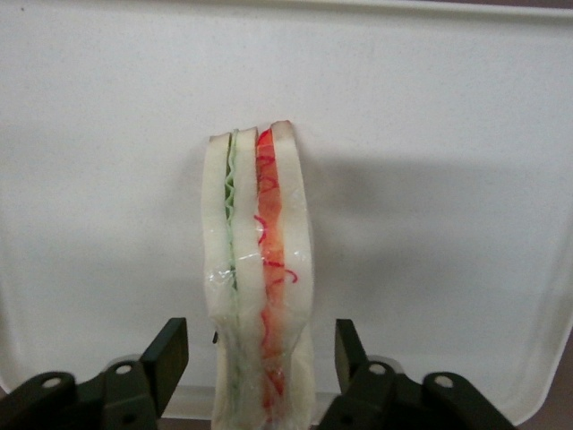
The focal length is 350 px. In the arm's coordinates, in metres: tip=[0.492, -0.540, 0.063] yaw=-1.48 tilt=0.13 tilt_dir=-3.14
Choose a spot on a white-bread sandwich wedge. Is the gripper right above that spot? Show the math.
White-bread sandwich wedge: at (260, 270)
Where the gripper would land: (263, 330)
Gap right in the picture: about 0.001 m
Gap up in the picture: about 0.035 m
Picture right, in the arm's axes = (cos(yaw), sin(yaw)) = (cos(-1.48), sin(-1.48)) = (0.091, -0.996)
Picture up, in the arm's axes = (-sin(yaw), cos(yaw)) = (0.996, 0.091)
Move = gap right * picture right + gap up * picture up = 0.001 * (0.091, -0.996) + 0.035 * (0.996, 0.091) = (0.035, 0.002) m
New position = tip + move = (0.492, -0.540) + (0.035, 0.002) = (0.527, -0.538) m
Distance to move = sqrt(0.035^2 + 0.002^2) = 0.035 m
Lined up (within 0.02 m)? 0.035 >= 0.02, so no
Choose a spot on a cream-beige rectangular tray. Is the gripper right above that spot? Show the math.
Cream-beige rectangular tray: at (430, 117)
Where the gripper would land: (263, 330)
Gap right in the picture: about 0.091 m
Gap up in the picture: about 0.094 m
Picture right, in the arm's axes = (cos(yaw), sin(yaw)) = (cos(-1.48), sin(-1.48)) = (0.091, -0.996)
Picture up, in the arm's axes = (-sin(yaw), cos(yaw)) = (0.996, 0.091)
Move = gap right * picture right + gap up * picture up = 0.091 * (0.091, -0.996) + 0.094 * (0.996, 0.091) = (0.102, -0.082) m
New position = tip + move = (0.492, -0.540) + (0.102, -0.082) = (0.594, -0.622) m
Distance to move = sqrt(0.102^2 + (-0.082)^2) = 0.131 m
Lined up (within 0.02 m)? 0.131 >= 0.02, so no
